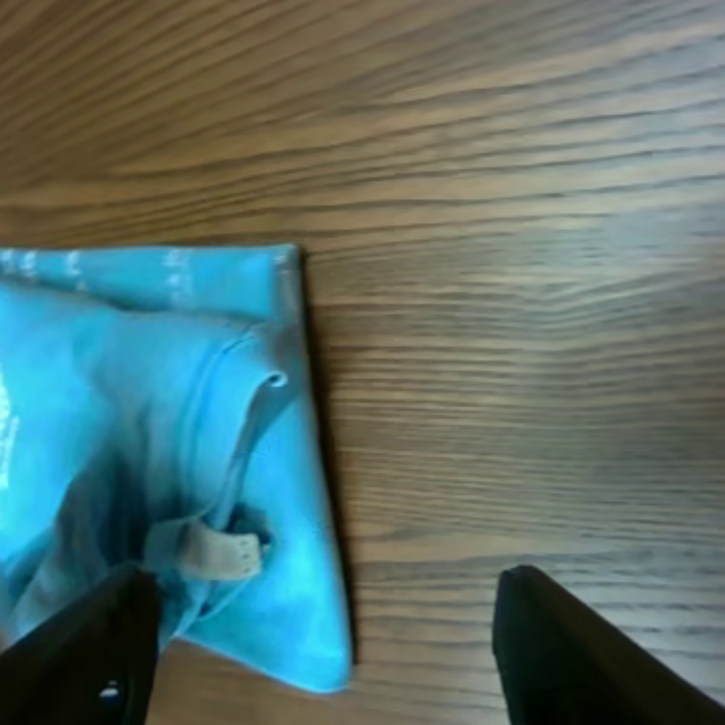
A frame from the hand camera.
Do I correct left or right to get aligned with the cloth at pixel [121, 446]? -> It's left for the cloth at pixel [121, 446].
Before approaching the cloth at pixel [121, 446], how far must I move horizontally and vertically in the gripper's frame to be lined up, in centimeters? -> Move the gripper 8.6 cm to the left and 7.5 cm down.
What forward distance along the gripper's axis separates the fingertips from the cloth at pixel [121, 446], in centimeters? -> Approx. 16.1 cm.
